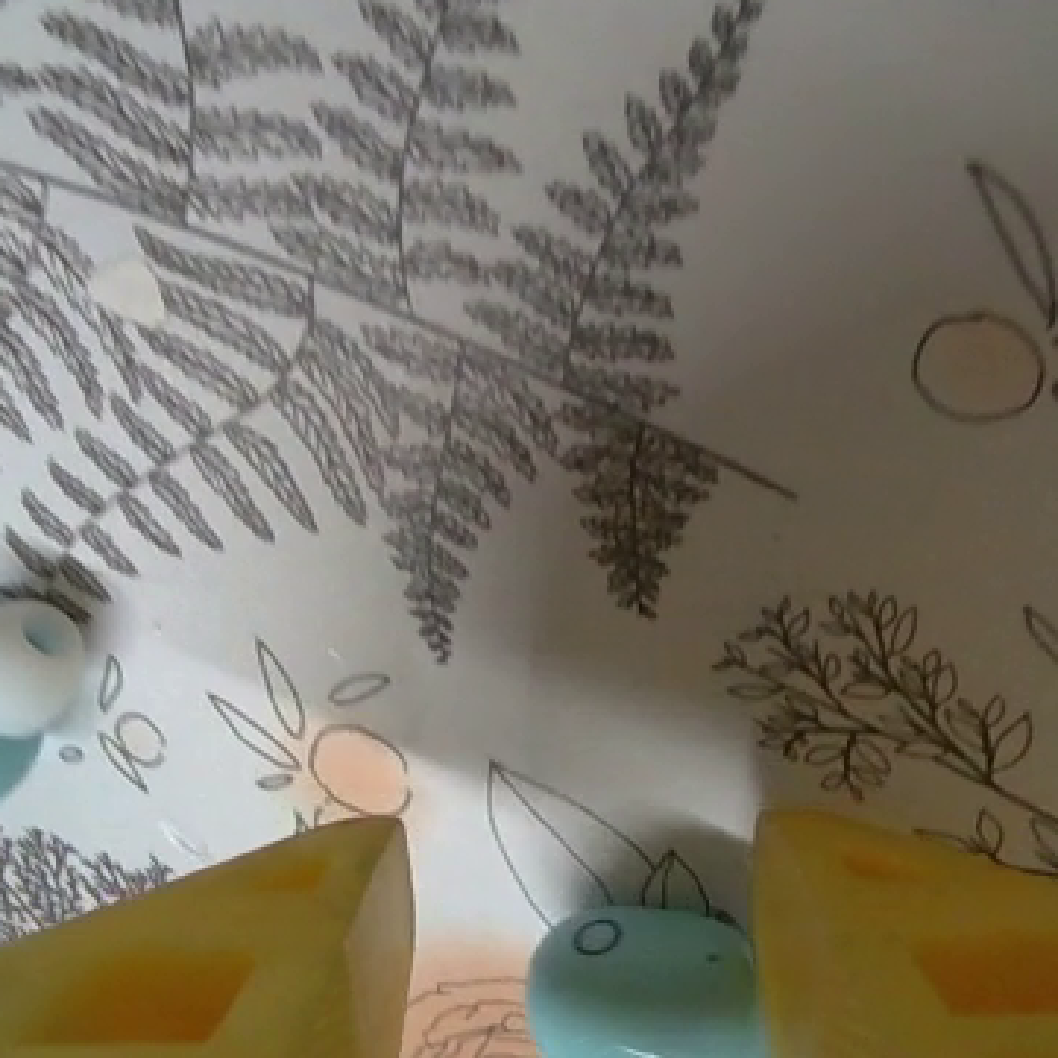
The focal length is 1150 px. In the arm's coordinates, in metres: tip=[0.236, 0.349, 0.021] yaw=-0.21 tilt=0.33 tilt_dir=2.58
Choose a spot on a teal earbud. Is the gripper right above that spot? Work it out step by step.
Teal earbud: at (646, 1012)
Spot straight below the gripper: (609, 805)
Error right in the picture ~ 0.006 m
Error up in the picture ~ -0.013 m
Picture right, in the arm's axes = (cos(yaw), sin(yaw)) = (cos(-0.21), sin(-0.21)) = (0.978, -0.208)
Picture up, in the arm's axes = (-sin(yaw), cos(yaw)) = (0.208, 0.978)
Move = error right * picture right + error up * picture up = 0.006 * (0.978, -0.208) + (-0.013) * (0.208, 0.978) = (0.003, -0.014) m
New position = tip + move = (0.236, 0.349) + (0.003, -0.014) = (0.239, 0.335) m
Distance to move = sqrt(0.003**2 + (-0.014)**2) = 0.014 m
Lined up (within 0.02 m)? 0.014 < 0.02, so yes
